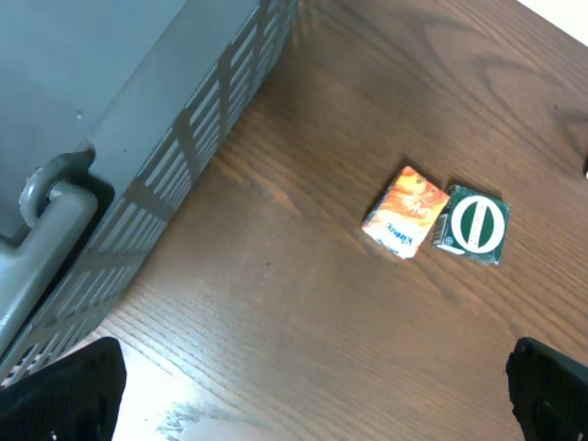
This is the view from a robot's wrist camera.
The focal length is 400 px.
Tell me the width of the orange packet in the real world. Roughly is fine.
about 53 millimetres
